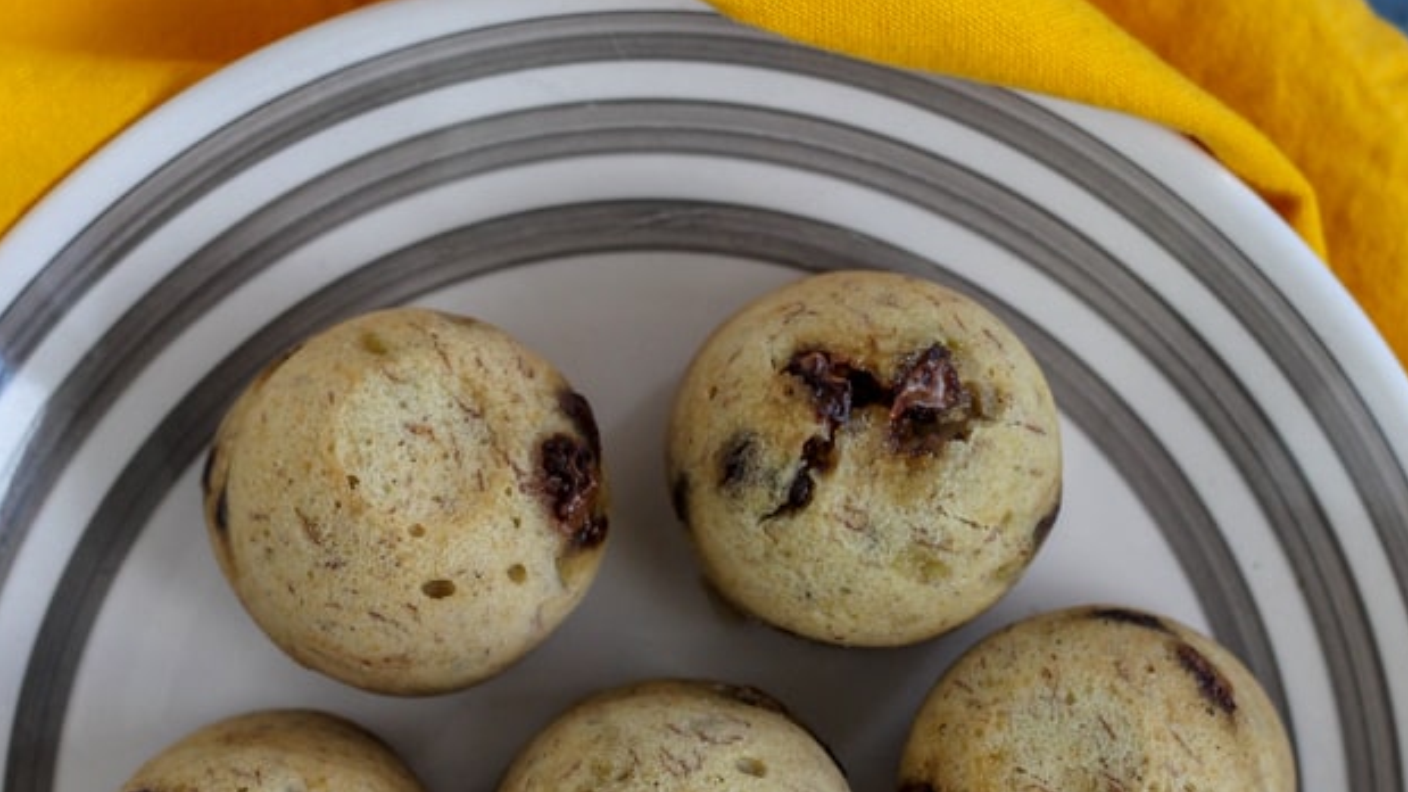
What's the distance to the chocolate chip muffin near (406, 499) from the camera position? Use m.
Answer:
0.307 meters
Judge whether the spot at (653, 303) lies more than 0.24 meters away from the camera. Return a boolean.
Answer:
True
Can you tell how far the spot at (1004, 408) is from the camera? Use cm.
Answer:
31.3 centimeters
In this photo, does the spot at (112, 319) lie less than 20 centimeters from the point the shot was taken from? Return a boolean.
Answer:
False
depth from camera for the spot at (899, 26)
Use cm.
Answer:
34.4 centimeters
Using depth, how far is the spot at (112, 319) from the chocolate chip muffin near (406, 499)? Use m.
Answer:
0.072 meters
